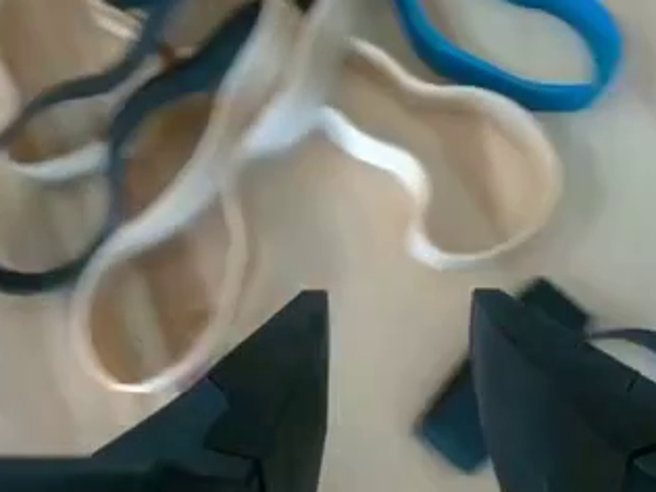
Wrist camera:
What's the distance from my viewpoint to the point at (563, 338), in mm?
Somewhere near 86 millimeters.
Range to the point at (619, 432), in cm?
It's about 6.3 centimeters away.
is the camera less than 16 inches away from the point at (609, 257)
Yes
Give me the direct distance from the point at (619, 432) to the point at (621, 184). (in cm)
About 17.1 centimeters apart.
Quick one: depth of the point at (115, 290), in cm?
Around 18.9 centimeters.
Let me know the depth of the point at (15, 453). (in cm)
Roughly 17.8 centimeters from the viewpoint.
